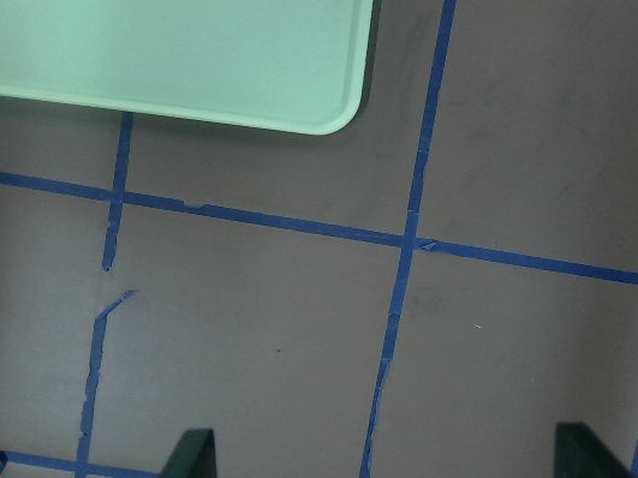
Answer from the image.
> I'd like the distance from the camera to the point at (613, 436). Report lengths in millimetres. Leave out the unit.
483
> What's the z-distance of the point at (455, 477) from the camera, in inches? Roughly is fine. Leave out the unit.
19
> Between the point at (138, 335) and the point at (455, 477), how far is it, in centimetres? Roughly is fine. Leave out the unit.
30
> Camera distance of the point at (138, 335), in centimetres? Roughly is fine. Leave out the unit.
48
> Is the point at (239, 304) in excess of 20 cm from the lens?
Yes.
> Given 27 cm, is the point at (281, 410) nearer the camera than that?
No.
